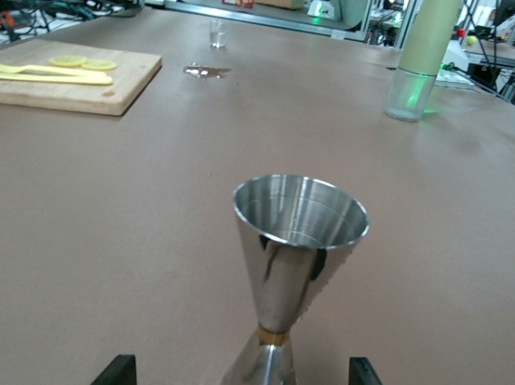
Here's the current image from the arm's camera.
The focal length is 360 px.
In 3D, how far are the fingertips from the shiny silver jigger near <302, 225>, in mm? 71 mm
